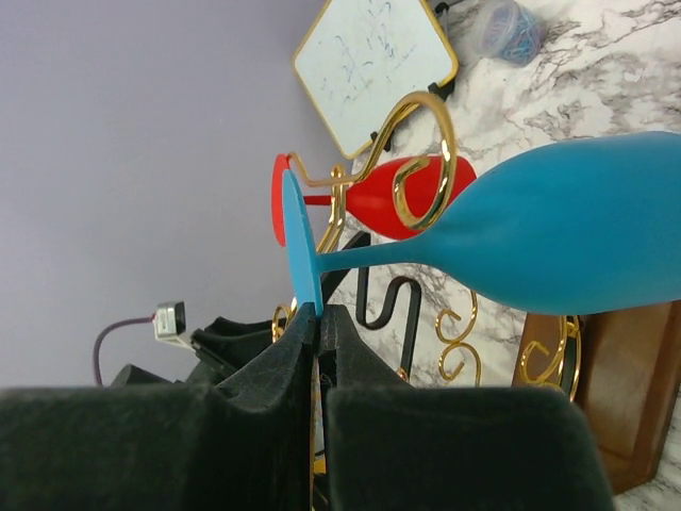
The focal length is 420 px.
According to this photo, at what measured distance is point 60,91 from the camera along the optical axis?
634 millimetres

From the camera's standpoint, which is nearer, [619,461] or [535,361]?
[619,461]

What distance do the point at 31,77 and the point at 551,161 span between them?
2.443ft

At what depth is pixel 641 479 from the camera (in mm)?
324

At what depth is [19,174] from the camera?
63.8 cm

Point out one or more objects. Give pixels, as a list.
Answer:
- blue wine glass (575, 229)

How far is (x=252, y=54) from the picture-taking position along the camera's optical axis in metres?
0.734

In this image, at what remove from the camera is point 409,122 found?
0.660 m

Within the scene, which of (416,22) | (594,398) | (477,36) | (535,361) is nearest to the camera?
(594,398)

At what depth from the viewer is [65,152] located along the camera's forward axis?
0.657m

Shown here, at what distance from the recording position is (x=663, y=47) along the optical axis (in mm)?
342

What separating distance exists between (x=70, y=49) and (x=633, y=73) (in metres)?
0.734

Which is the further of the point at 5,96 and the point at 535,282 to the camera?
the point at 5,96

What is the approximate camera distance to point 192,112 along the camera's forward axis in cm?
71.8

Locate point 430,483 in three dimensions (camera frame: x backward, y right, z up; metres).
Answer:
(-0.030, 0.006, -0.016)

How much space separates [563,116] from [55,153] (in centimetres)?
71.3

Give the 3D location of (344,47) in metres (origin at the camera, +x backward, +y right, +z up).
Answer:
(-0.650, 0.003, 0.327)

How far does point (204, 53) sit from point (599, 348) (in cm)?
71.0
